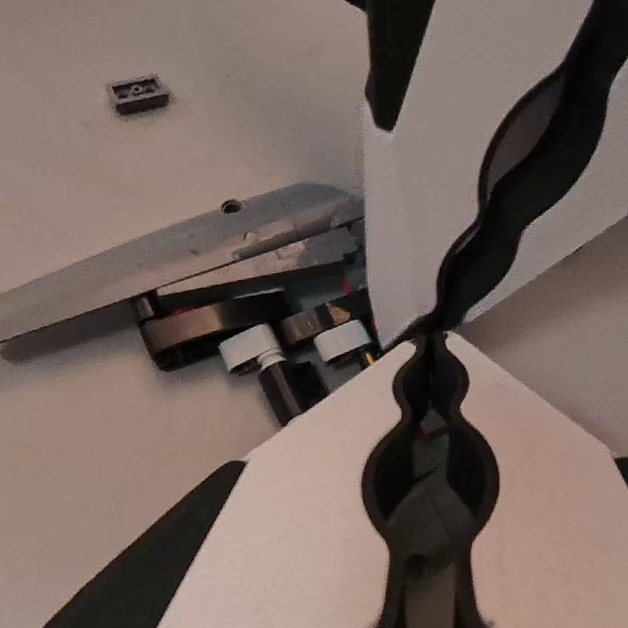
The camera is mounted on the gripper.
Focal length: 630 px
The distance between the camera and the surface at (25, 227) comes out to 197 mm.
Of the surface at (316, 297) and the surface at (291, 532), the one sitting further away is the surface at (316, 297).
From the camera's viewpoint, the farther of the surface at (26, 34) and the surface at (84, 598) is the surface at (26, 34).
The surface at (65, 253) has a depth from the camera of 195 mm.
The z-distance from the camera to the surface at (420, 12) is 101 mm.
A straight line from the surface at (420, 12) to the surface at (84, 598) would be 93 mm long.
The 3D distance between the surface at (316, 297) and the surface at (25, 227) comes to 81 mm.
